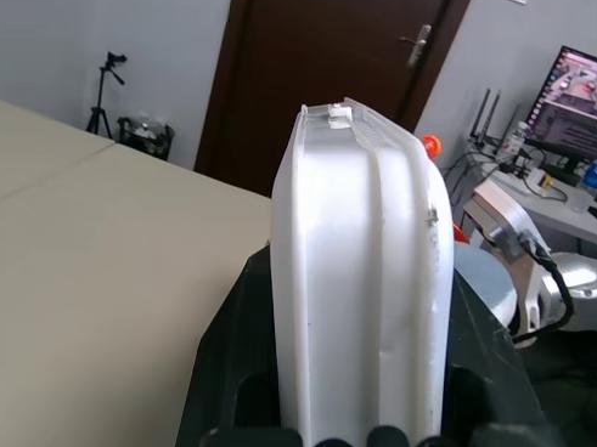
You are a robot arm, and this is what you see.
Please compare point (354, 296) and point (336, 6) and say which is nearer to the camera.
point (354, 296)
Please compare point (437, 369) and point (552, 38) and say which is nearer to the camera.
point (437, 369)
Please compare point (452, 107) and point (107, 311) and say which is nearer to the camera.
point (107, 311)
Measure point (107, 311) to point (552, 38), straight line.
about 212 cm
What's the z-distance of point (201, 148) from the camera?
about 231 cm
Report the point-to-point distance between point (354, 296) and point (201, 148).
about 231 cm
